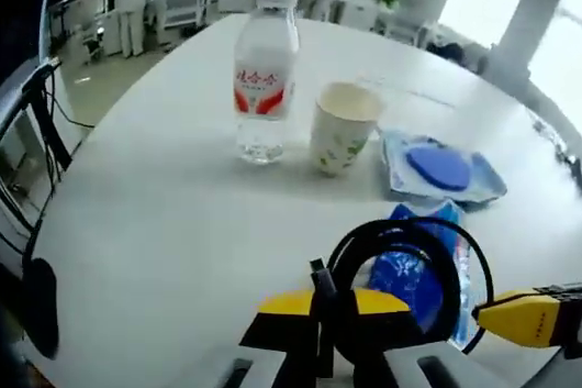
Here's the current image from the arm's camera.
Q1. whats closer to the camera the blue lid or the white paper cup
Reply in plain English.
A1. That's the white paper cup.

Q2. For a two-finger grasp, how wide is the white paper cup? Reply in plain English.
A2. I'd say 5.3 cm.

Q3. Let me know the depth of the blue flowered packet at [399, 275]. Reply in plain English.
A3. Approximately 18.1 cm.

